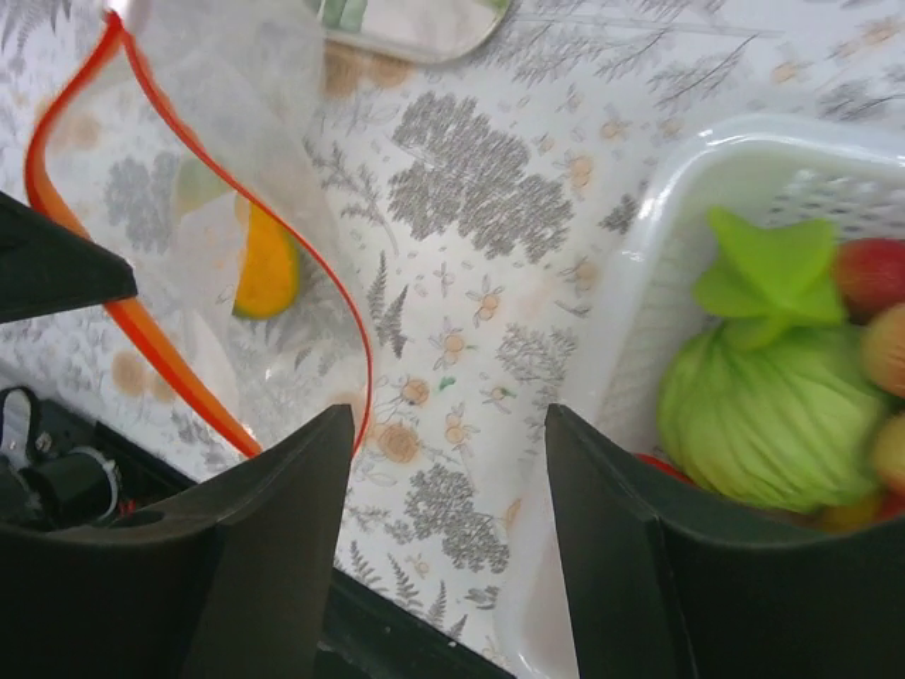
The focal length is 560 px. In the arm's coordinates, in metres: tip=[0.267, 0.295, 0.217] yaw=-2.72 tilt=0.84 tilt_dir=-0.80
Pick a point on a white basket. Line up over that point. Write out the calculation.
White basket: at (781, 170)
Spot straight below the gripper: (572, 346)
Gap right in the image ≈ 0.092 m
Gap up in the image ≈ 0.079 m
Image right, in the arm's axes = (cos(yaw), sin(yaw)) = (cos(-2.72), sin(-2.72)) = (-0.912, -0.409)
Image up, in the arm's axes = (-sin(yaw), cos(yaw)) = (0.409, -0.912)
Move = gap right × image right + gap up × image up = 0.092 × (-0.912, -0.409) + 0.079 × (0.409, -0.912) = (-0.052, -0.110) m
Target = tip + move = (0.267, 0.295) + (-0.052, -0.110) = (0.215, 0.185) m
Distance to move = √((-0.052)² + (-0.110)²) = 0.122 m
Lined up before moving (within 0.02 m)? 0.122 ≥ 0.02, so no
